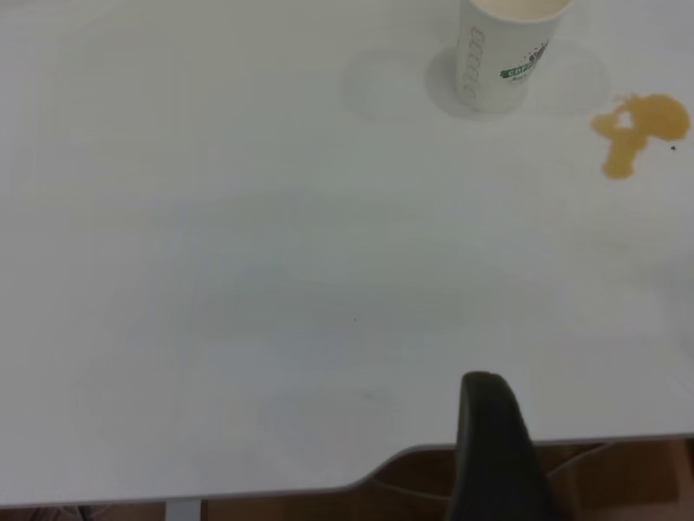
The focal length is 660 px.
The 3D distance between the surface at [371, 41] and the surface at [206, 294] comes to 295 mm.
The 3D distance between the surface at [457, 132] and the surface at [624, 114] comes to 151 mm.
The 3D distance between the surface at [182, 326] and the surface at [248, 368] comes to 62 mm.
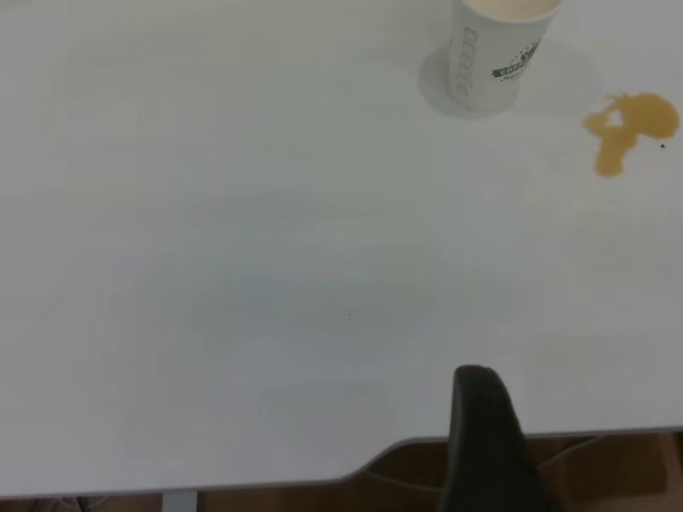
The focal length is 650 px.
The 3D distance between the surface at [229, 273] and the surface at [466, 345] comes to 194 mm.
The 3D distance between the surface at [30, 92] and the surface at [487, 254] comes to 436 mm.
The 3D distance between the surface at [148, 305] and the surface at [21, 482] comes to 148 mm.
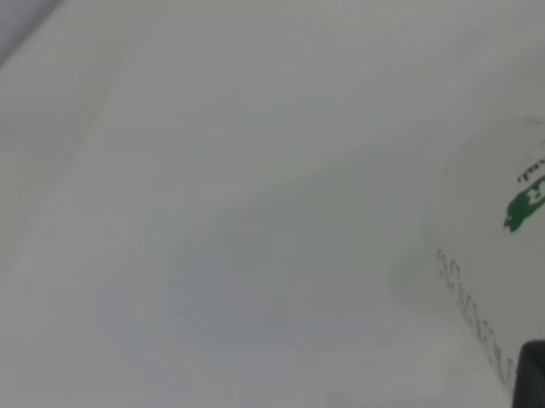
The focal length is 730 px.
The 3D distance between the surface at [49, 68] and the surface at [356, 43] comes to 289 mm.
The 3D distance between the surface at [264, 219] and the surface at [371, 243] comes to 68 mm.
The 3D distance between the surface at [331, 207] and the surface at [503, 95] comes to 92 mm.
